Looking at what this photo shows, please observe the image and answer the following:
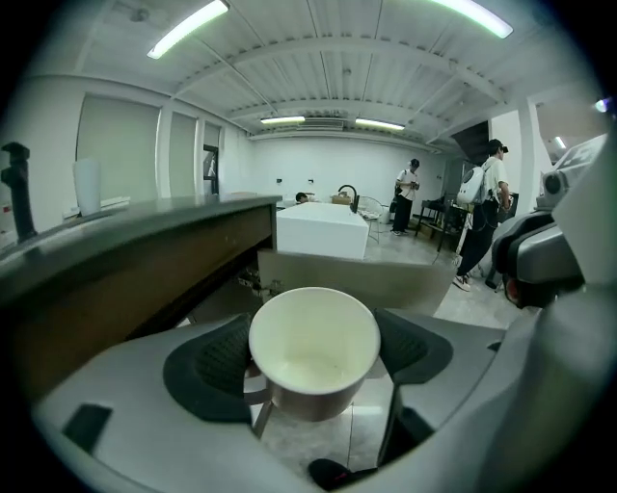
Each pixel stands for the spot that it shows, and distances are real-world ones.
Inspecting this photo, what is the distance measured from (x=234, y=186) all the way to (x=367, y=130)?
462.8cm

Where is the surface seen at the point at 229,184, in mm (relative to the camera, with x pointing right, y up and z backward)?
(-2484, 1818, -3965)

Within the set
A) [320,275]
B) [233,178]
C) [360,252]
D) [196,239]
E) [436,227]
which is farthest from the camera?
[233,178]

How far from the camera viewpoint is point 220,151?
3433 mm

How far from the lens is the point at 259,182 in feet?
16.434

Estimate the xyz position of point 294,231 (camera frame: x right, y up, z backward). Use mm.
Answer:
(-126, 92, -1110)

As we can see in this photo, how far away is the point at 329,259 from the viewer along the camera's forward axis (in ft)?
0.778

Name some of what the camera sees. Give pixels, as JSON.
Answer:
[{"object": "cup", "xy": [314, 343]}]

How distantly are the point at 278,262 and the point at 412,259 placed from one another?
227.8 centimetres

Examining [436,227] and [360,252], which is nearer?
[360,252]

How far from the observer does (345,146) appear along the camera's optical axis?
4.168m

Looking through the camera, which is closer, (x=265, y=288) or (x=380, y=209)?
(x=265, y=288)

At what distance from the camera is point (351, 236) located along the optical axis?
3.366ft

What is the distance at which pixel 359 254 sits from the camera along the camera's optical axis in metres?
1.053

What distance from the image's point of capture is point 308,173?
15.321 ft

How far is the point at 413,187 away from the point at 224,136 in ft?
16.770

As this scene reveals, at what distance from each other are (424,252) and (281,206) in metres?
4.529

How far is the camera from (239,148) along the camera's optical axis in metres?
4.021
